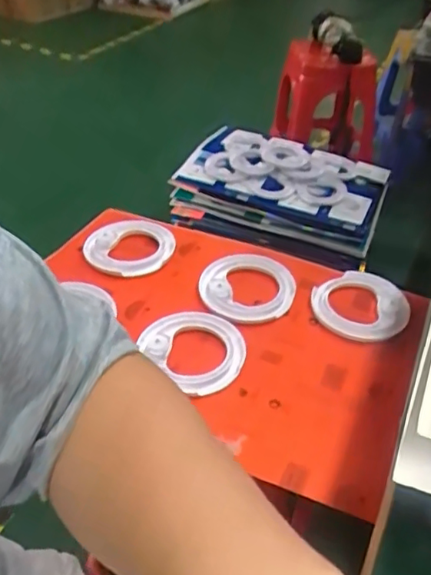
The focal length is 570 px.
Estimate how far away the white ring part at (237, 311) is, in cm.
81.0
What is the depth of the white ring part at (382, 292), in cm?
80.1
